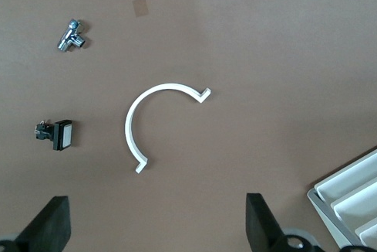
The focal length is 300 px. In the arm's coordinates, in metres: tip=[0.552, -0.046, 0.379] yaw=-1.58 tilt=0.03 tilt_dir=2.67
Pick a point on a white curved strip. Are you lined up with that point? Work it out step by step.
White curved strip: pixel (129, 123)
Where the gripper would land: (175, 97)
Offset right in the picture: about -0.084 m
Offset up in the picture: about -0.045 m
Picture right, in the arm's axes = (cos(yaw), sin(yaw)) = (cos(-1.58), sin(-1.58)) = (-0.009, -1.000)
Picture up, in the arm's axes = (-sin(yaw), cos(yaw)) = (1.000, -0.009)
Move = offset right * picture right + offset up * picture up = -0.084 * (-0.009, -1.000) + (-0.045) * (1.000, -0.009) = (-0.044, 0.084) m
New position = tip + move = (0.552, -0.046) + (-0.044, 0.084) = (0.508, 0.038) m
Distance to move = sqrt((-0.044)^2 + 0.084^2) = 0.095 m
Lined up (within 0.02 m)? 0.095 >= 0.02, so no
